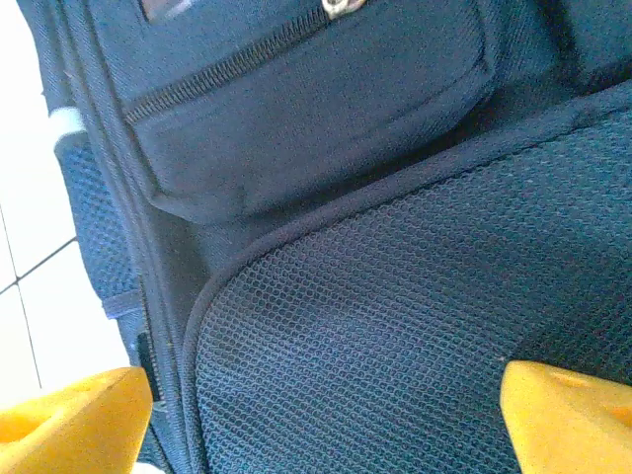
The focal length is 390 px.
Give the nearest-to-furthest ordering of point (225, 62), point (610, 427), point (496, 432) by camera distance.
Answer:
point (610, 427) → point (496, 432) → point (225, 62)

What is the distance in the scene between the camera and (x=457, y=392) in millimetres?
91

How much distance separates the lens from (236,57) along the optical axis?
0.114m

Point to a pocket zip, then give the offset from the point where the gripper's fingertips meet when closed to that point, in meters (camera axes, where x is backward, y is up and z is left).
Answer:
(228, 69), offset (-0.022, 0.085, 0.028)

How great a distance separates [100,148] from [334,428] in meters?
0.117

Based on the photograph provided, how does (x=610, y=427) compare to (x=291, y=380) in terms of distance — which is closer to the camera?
(x=610, y=427)

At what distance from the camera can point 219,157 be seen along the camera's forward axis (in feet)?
0.381

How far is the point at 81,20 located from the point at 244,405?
0.143 metres

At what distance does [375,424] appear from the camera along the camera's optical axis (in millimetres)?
96

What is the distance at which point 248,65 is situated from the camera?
4.45 inches

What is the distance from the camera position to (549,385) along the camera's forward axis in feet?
0.248

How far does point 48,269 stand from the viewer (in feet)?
0.757

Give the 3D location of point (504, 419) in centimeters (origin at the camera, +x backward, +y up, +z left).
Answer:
(-8.8, -4.0, -4.3)

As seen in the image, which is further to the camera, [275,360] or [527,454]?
[275,360]

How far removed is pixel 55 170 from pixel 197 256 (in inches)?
6.54

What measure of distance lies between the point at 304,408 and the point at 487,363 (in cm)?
4.7

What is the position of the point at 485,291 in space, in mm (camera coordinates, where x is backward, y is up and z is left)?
(-91, -12, -40)

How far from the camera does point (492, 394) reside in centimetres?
8.9
